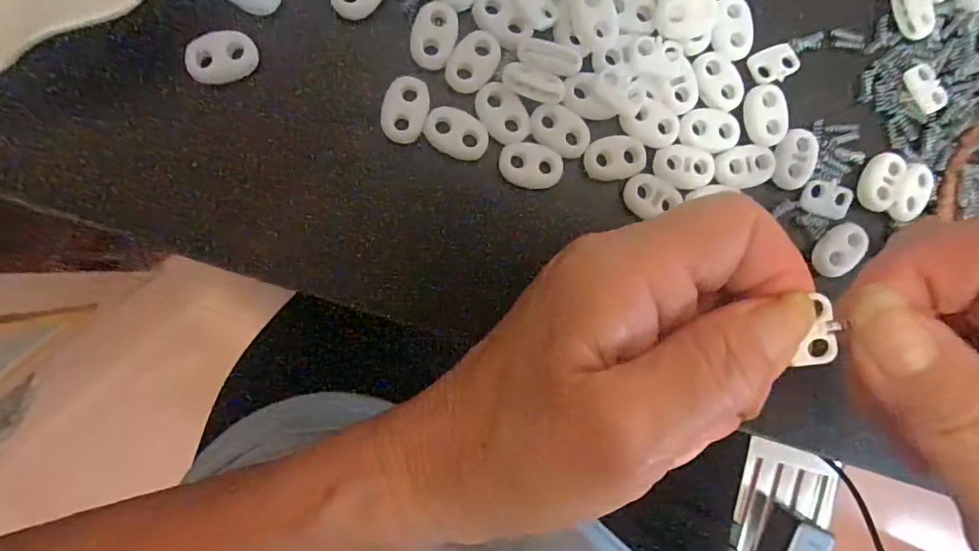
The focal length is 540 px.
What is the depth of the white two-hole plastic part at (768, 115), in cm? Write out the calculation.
Endpoints: (766, 84), (766, 146)
Real size ≈ 2.3 cm
Size in the image = 146 - 84 = 62 px
Distance from the camera = focal length × real size / size in the image = 540 × 2.3 / 62 = 20.0 cm
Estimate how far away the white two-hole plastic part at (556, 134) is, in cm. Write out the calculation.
Endpoints: (532, 113), (587, 146)
Real size ≈ 2.3 cm
Size in the image = √((587 - 532)² + (146 - 113)²) = 64 px
Distance from the camera = focal length × real size / size in the image = 540 × 2.3 / 64 = 19.4 cm
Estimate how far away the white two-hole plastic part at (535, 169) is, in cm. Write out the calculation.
Endpoints: (498, 165), (563, 165)
Real size ≈ 2.3 cm
Size in the image = 563 - 498 = 65 px
Distance from the camera = focal length × real size / size in the image = 540 × 2.3 / 65 = 19.1 cm
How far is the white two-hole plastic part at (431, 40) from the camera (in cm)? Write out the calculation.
Endpoints: (434, 1), (434, 70)
Real size ≈ 2.4 cm
Size in the image = 70 - 1 = 69 px
Distance from the camera = focal length × real size / size in the image = 540 × 2.4 / 69 = 18.8 cm
